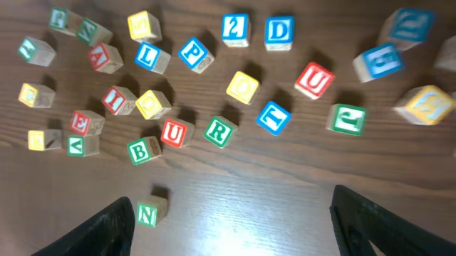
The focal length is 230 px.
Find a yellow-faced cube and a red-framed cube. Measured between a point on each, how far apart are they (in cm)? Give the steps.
Yellow-faced cube: at (244, 84), depth ~ 27.1 cm
Red-framed cube: at (314, 81), depth ~ 25.3 cm
Offset across the image ~ 7.5 cm
Depth offset = 27.1 - 25.3 = 1.8 cm
Straight-line distance = sqrt(offset across the image**2 + depth offset**2) = sqrt(7.5**2 + 1.8**2) = 7.7 cm
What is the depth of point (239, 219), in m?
0.312
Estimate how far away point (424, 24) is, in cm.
22.5
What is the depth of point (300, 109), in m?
0.286
